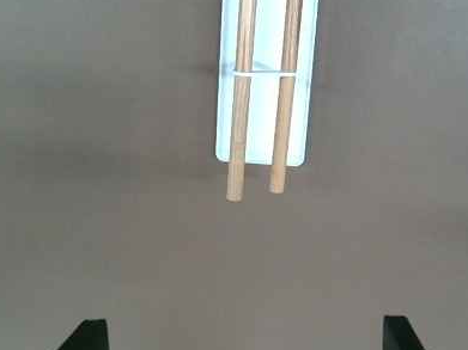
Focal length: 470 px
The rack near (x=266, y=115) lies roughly 0.352m from the fingertips.
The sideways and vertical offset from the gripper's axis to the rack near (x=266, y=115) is 0.003m to the left and 0.071m up.
